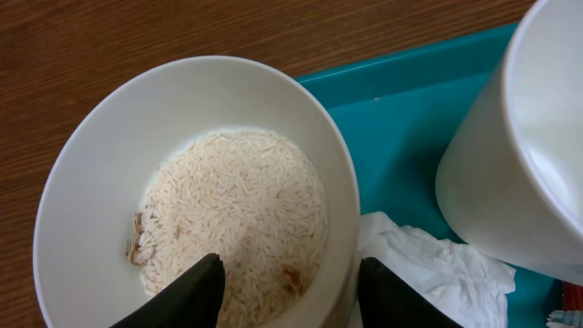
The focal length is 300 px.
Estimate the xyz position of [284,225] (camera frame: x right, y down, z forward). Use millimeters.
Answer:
(-3, 25, 124)

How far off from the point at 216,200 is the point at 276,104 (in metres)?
0.05

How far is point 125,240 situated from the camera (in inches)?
5.17

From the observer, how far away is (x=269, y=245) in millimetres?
123

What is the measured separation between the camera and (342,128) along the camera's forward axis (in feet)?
0.50

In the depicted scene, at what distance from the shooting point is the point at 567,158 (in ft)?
0.36

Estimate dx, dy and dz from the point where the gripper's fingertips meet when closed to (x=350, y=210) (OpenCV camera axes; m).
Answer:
(0.021, -0.018, 0.008)

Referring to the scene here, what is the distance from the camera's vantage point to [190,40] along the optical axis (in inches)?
7.42

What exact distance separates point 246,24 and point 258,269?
14.6 cm

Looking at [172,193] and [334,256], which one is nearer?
[334,256]

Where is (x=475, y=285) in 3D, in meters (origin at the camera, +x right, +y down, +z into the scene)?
(0.067, 0.044, 0.107)

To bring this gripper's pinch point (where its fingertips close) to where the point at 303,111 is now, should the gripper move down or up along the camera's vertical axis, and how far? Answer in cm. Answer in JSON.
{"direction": "up", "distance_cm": 5.5}

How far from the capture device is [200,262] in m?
0.08

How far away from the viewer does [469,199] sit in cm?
9.1

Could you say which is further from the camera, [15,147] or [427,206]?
[15,147]

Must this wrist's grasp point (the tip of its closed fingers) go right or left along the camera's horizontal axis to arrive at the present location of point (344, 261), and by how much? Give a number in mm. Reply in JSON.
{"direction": "right", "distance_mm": 19}

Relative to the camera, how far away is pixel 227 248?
0.413ft

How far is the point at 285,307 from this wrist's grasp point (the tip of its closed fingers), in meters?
0.03

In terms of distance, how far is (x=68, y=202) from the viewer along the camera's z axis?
11.6 centimetres

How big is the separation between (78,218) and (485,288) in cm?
15.9

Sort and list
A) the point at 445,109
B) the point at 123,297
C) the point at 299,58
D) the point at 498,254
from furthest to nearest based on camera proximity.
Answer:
the point at 299,58
the point at 445,109
the point at 123,297
the point at 498,254

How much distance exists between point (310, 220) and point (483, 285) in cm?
6.8

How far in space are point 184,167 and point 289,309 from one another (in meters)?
0.08

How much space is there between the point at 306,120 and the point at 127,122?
0.251ft

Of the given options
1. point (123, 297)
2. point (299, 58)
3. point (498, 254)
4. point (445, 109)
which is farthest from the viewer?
point (299, 58)

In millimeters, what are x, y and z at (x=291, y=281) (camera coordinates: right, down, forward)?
(0, 46, 117)

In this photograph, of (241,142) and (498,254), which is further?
(241,142)
